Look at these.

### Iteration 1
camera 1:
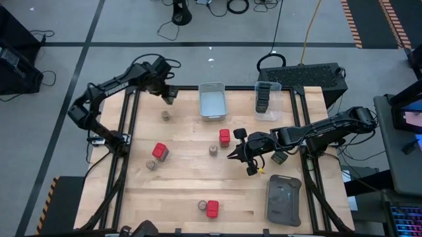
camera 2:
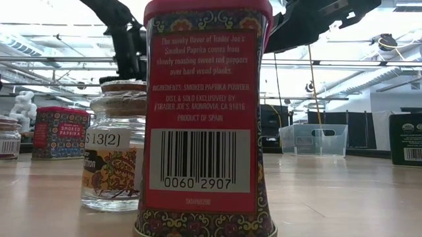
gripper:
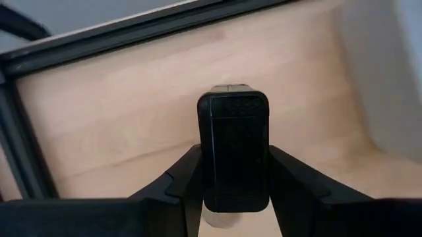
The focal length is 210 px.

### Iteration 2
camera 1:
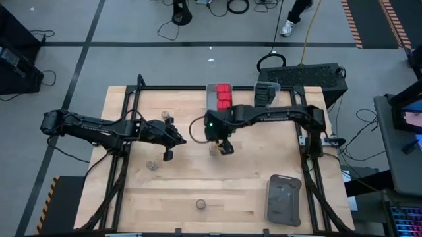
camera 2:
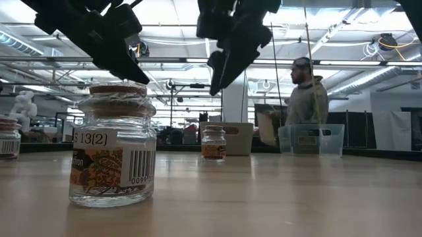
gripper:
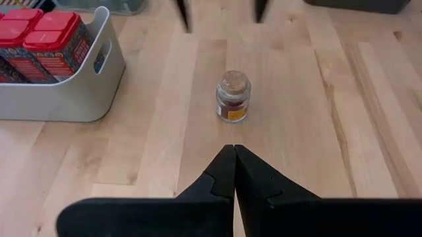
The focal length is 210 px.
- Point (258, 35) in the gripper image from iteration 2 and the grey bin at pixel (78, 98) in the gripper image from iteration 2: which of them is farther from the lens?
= point (258, 35) in the gripper image from iteration 2
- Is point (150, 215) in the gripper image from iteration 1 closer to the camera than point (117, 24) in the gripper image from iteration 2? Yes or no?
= Yes.
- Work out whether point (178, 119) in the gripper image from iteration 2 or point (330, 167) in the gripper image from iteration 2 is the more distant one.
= point (178, 119) in the gripper image from iteration 2
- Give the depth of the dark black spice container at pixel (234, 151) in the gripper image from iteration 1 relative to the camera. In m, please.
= 0.095
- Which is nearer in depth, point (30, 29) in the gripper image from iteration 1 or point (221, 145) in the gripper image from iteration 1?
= point (221, 145) in the gripper image from iteration 1
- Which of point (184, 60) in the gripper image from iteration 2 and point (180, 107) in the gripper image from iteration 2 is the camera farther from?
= point (184, 60) in the gripper image from iteration 2
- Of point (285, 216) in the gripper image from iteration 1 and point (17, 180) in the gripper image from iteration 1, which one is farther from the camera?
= point (17, 180) in the gripper image from iteration 1
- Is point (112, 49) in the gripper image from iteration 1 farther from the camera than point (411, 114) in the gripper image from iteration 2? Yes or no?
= No.
